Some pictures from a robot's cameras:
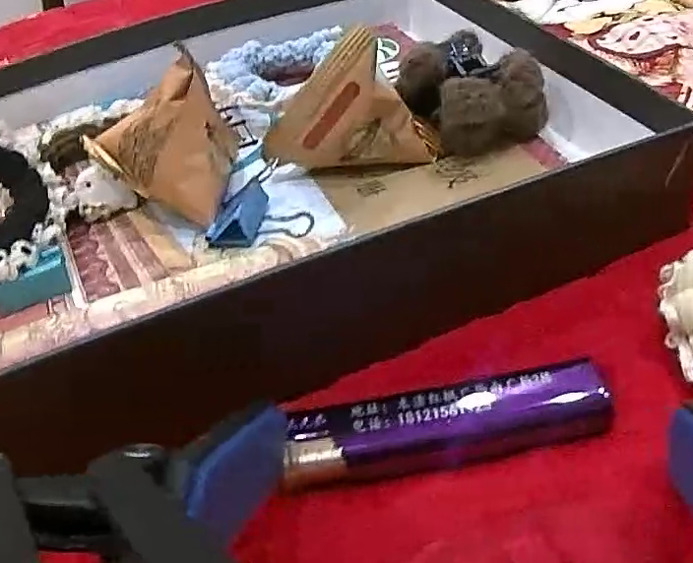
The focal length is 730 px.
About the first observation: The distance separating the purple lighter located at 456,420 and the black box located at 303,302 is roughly 1.8 inches.
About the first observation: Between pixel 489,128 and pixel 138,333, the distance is 5.8 inches.
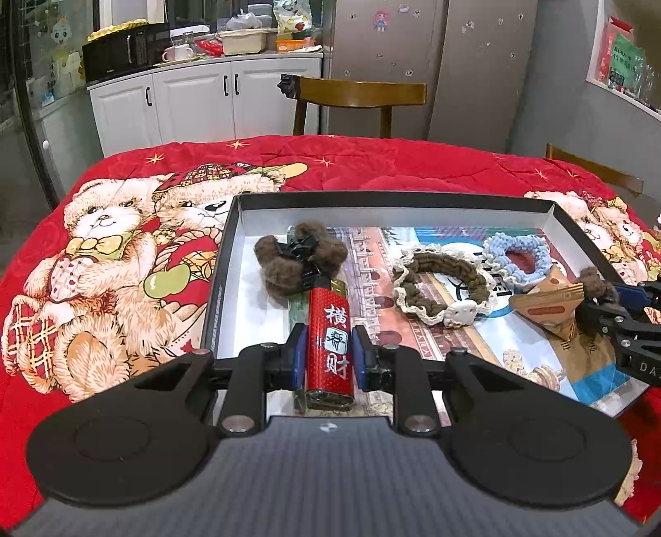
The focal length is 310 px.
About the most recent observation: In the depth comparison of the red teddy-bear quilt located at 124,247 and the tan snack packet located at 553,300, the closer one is the tan snack packet.
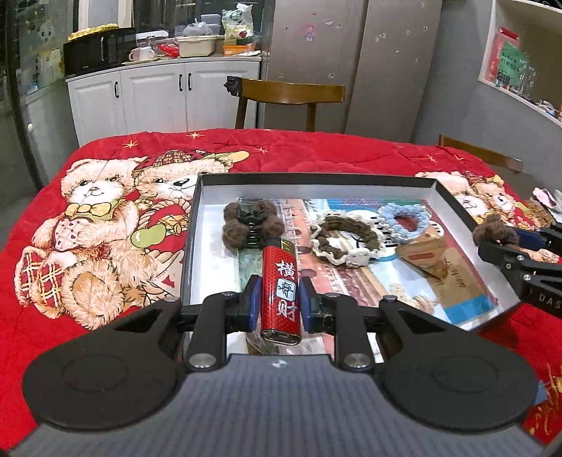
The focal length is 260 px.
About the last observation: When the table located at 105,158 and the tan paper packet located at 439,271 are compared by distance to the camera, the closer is the tan paper packet.
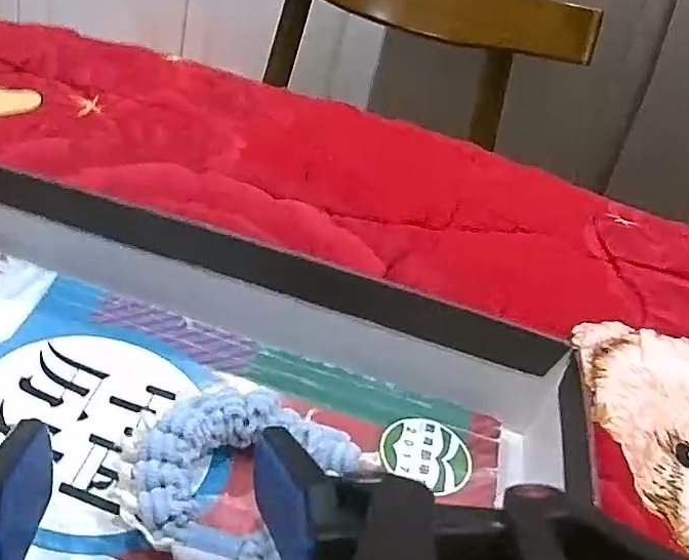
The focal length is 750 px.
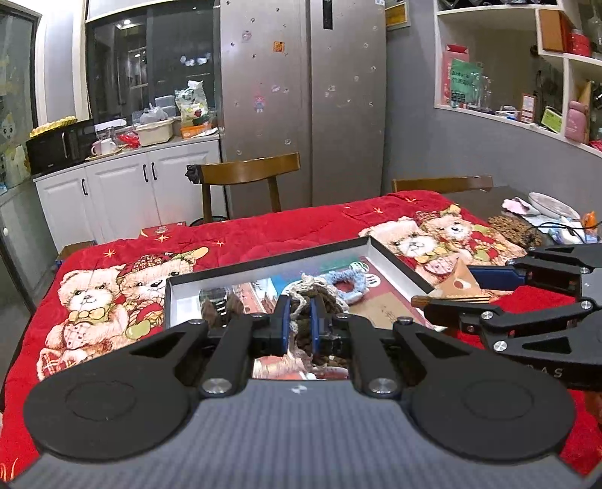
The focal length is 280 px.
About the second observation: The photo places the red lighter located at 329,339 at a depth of 5.8 inches.
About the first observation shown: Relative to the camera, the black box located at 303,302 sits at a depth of 6.9 inches.
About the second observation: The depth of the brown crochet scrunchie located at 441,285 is 8.4 inches.
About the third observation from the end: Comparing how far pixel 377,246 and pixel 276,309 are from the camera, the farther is pixel 377,246.
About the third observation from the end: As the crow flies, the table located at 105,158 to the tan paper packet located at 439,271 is 19.5 inches.
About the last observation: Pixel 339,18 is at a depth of 44.8 inches.
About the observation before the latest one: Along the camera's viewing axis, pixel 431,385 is 9.8 inches out.
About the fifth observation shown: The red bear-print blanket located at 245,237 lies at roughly 20.9 inches from the camera.
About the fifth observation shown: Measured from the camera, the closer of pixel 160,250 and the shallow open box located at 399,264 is the shallow open box located at 399,264.
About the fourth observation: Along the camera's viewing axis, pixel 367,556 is 3.1 inches out.
